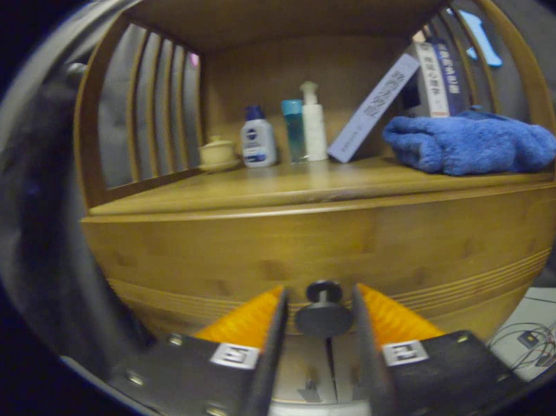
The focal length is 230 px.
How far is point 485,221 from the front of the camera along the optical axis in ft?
0.406

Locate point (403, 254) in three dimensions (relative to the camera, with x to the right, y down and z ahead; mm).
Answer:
(88, 39, 142)

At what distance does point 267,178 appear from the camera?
259 mm

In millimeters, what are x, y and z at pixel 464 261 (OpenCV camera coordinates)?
(148, 53, 134)

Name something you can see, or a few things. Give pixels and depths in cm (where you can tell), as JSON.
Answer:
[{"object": "round knob", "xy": [323, 310], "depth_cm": 11.8}, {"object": "tabletop", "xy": [288, 184]}, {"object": "small lidded cup", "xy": [218, 152], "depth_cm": 43.1}, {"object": "soft blue towel", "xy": [470, 143], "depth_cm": 12.7}]

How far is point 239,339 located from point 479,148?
22.3cm

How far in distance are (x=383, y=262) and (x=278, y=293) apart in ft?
0.254

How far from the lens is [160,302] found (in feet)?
0.641

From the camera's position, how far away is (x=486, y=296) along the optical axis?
0.435ft

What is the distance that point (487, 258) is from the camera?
13.0 cm

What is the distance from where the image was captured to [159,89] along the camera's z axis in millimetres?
325

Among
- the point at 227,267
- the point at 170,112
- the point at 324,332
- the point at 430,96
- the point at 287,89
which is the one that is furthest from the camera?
the point at 287,89

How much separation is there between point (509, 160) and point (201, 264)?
0.289 metres

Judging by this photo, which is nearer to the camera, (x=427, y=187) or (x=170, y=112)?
(x=427, y=187)

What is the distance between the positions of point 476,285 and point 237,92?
60.2 centimetres

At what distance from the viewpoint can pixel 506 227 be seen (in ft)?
0.395

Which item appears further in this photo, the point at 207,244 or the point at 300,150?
the point at 300,150

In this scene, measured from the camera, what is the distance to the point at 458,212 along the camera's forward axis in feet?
0.418
